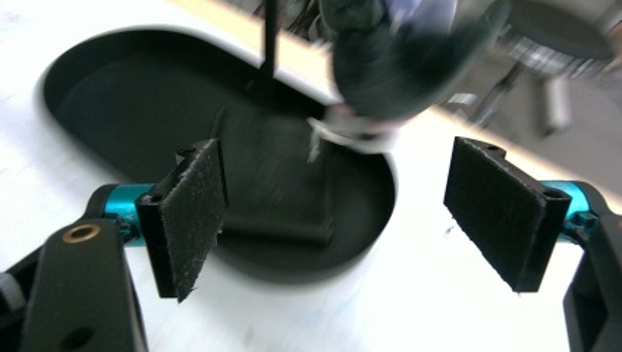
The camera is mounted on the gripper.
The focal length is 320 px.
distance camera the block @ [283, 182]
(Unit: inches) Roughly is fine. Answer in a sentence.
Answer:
The depth is 9 in.
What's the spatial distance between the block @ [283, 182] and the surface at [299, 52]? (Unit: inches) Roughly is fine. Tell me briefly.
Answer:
8 in or so.
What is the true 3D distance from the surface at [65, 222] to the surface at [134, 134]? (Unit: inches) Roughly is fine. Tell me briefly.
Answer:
Around 3 in, point to point.
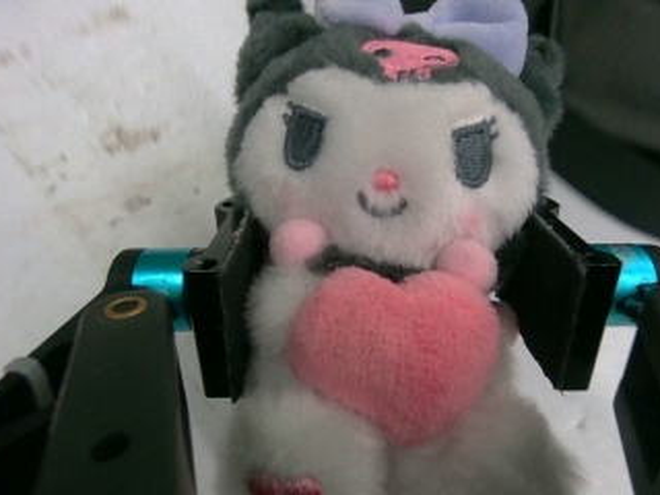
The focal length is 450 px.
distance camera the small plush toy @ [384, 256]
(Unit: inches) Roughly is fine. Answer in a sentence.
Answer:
The depth is 3 in.
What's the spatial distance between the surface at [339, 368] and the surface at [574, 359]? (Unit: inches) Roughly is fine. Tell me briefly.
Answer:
2 in or so.
